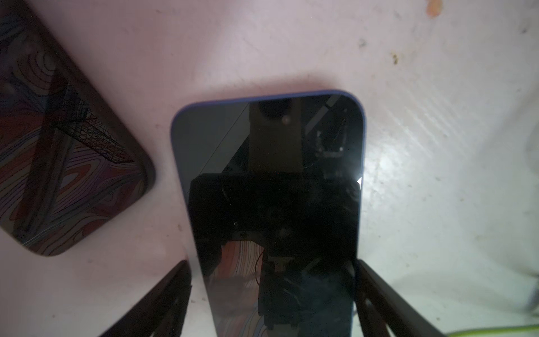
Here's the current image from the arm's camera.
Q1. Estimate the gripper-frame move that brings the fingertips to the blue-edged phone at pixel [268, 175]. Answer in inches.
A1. Left by 0.0 inches / up by 2.0 inches / forward by 0.2 inches.

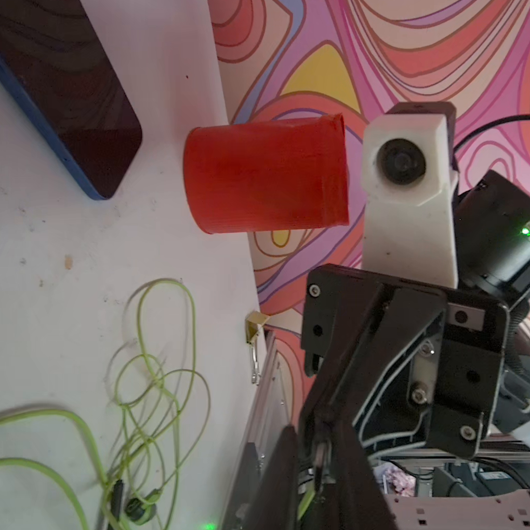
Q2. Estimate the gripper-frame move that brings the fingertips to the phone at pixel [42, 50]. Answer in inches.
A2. Left by 5.3 inches / up by 3.6 inches / forward by 5.3 inches.

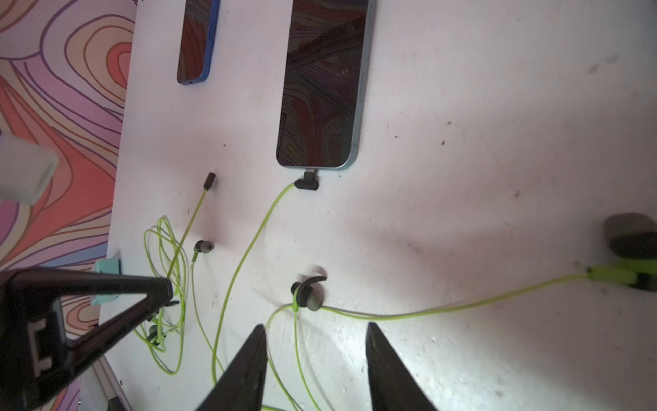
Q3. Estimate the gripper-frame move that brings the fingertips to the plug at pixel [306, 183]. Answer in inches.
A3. Left by 0.4 inches / up by 0.9 inches / forward by 4.0 inches.

